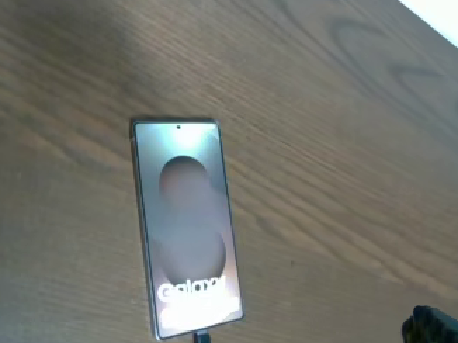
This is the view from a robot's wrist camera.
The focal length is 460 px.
Looking through the camera, the phone is about 14.2 in away.
